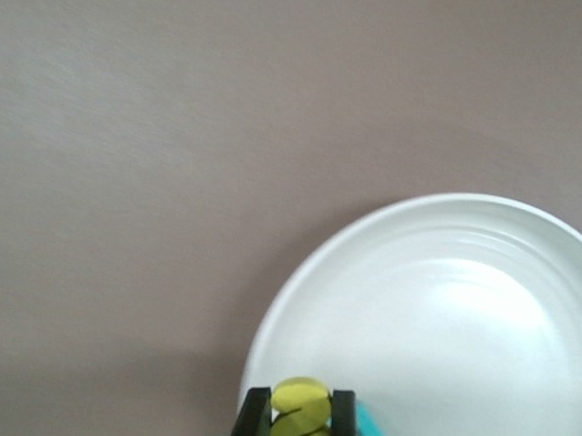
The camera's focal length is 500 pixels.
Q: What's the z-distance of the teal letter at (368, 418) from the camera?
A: 22.7 centimetres
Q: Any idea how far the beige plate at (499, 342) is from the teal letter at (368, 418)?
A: 7.5 centimetres
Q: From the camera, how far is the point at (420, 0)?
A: 24.8 centimetres
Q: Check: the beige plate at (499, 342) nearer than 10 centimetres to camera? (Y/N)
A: N
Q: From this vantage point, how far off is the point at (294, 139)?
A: 23.9 centimetres
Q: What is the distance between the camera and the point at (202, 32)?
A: 24.1 centimetres
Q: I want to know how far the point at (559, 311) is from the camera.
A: 23.2 centimetres
